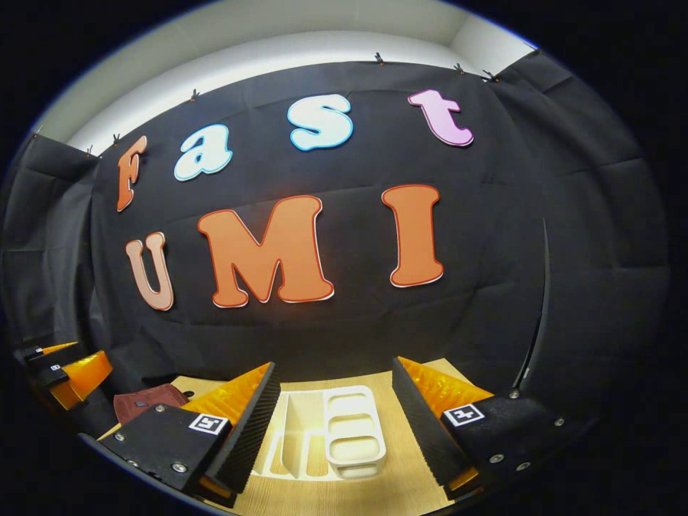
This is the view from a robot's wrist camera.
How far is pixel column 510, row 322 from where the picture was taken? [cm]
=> Its depth is about 63.0cm.
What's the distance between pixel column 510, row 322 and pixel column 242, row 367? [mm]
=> My estimate is 957mm.
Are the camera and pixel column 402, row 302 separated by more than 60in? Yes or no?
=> No.
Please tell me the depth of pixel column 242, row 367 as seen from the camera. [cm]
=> It's 64.5cm away.
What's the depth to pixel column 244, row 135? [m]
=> About 0.538m from the camera.
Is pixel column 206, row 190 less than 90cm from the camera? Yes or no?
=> Yes.
